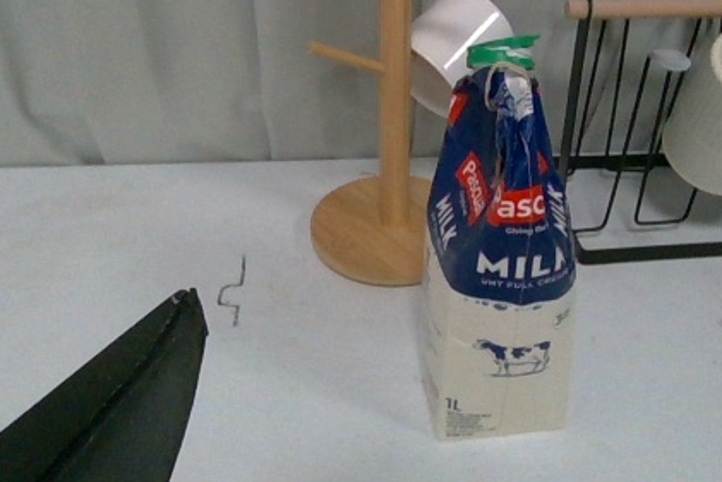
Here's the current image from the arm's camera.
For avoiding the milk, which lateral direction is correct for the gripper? left
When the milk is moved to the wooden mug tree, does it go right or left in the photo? left
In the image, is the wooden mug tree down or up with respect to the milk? up
